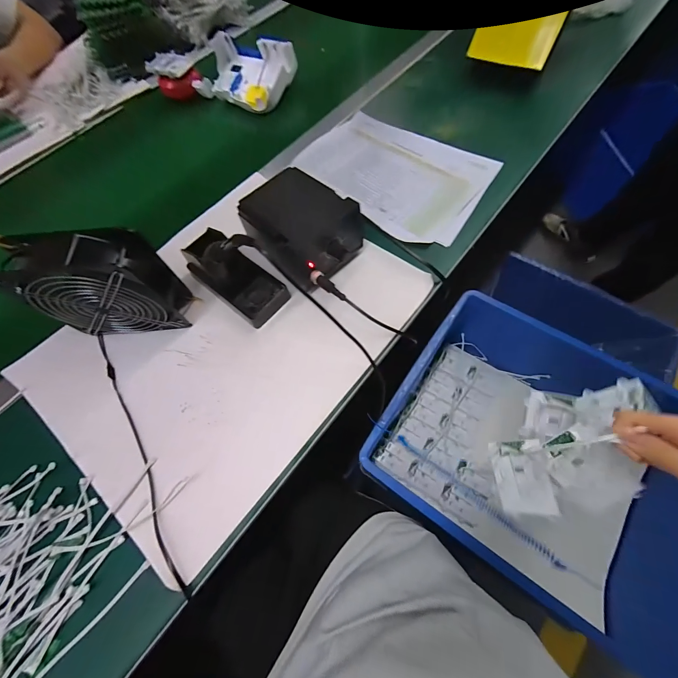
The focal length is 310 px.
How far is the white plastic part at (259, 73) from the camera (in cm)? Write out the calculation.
Edge pixels: (216, 69), (297, 69)
True span ≈ 16.5 cm
Span in the image = 297 - 216 = 81 px
Distance = focal length · true span / span in the image = 310 · 16.5 / 81 = 63.1 cm
